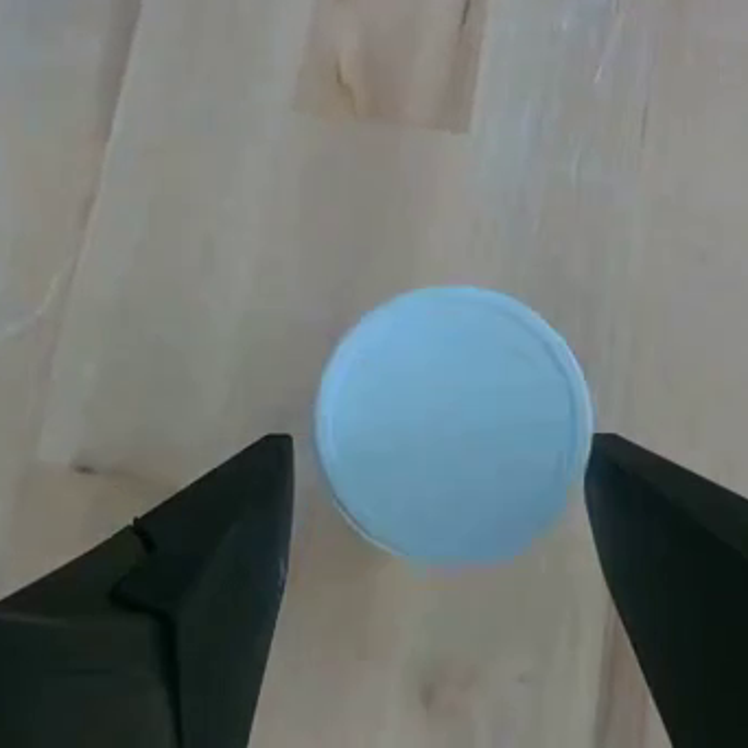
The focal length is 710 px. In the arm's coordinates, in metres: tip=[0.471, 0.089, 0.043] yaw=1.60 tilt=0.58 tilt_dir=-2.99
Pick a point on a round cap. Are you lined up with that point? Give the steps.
Round cap: at (451, 423)
Spot straight below the gripper: (455, 469)
Error right in the image: about -0.001 m
Error up in the image: about 0.005 m
Image right, in the arm's axes = (cos(yaw), sin(yaw)) = (cos(1.60), sin(1.60)) = (-0.029, 1.000)
Image up, in the arm's axes = (-sin(yaw), cos(yaw)) = (-1.000, -0.029)
Move = error right * image right + error up * image up = -0.001 * (-0.029, 1.000) + 0.005 * (-1.000, -0.029) = (-0.005, -0.001) m
Goal = tip + move = (0.471, 0.089) + (-0.005, -0.001) = (0.466, 0.088) m
Length of the move = sqrt((-0.005)^2 + (-0.001)^2) = 0.005 m
Lined up (within 0.02 m)? 0.005 < 0.02, so yes
